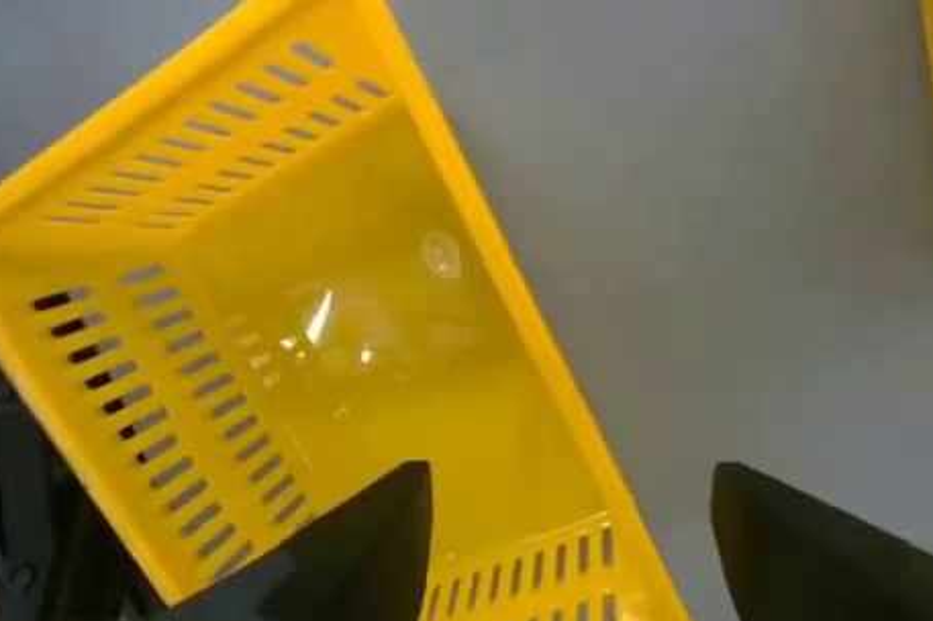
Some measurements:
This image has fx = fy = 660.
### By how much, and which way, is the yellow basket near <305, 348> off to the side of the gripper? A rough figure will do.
9 centimeters left

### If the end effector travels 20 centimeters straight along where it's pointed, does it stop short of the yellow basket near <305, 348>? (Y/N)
N

